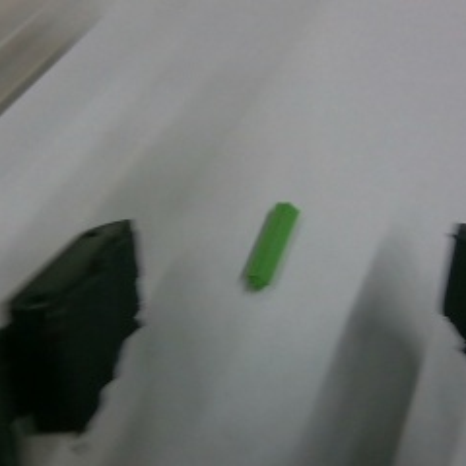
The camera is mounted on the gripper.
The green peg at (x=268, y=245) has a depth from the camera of 4 inches.
